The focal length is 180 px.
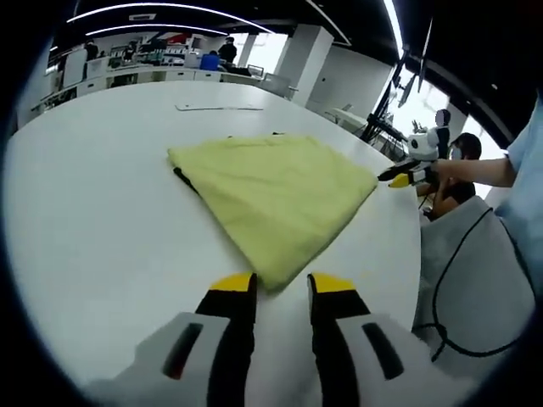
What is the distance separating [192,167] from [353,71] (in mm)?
5351

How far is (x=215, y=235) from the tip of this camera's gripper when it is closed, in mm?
61

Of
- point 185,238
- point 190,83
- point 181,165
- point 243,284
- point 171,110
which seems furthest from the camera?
point 190,83

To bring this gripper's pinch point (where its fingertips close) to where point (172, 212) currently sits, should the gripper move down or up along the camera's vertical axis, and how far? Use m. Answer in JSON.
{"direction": "up", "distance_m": 0.038}

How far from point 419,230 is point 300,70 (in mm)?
4395

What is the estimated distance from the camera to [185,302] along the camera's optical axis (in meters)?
0.10

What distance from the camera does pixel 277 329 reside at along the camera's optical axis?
0.335 feet

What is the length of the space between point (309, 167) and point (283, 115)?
36.1cm

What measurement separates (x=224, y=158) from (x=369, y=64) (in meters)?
5.37

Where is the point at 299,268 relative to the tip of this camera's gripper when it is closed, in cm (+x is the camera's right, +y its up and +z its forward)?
(2.0, -1.1, 2.4)

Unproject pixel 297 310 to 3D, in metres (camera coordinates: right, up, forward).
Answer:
(0.014, -0.086, 0.118)

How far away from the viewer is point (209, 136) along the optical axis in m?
0.28

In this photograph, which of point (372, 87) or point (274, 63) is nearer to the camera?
point (372, 87)

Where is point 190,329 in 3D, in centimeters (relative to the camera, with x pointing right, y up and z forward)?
(-3.6, -5.3, 5.1)

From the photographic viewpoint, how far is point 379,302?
14.0cm

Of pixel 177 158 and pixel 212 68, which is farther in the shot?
pixel 212 68

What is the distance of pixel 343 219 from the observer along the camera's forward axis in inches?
8.76

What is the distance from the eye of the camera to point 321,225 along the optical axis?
199 mm

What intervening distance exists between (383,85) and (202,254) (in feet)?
17.30

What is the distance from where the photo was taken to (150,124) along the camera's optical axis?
0.26 m

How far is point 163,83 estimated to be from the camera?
586 mm

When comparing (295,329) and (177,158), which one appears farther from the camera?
(177,158)

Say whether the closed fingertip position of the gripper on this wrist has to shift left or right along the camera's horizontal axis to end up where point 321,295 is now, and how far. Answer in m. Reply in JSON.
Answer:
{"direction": "right", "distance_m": 0.025}

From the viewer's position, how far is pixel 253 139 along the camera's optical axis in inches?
12.34

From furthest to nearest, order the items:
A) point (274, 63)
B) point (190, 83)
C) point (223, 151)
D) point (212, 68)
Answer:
1. point (274, 63)
2. point (212, 68)
3. point (190, 83)
4. point (223, 151)

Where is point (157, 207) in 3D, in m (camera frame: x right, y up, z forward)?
(-0.118, -0.008, 0.143)

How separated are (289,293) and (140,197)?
169 millimetres
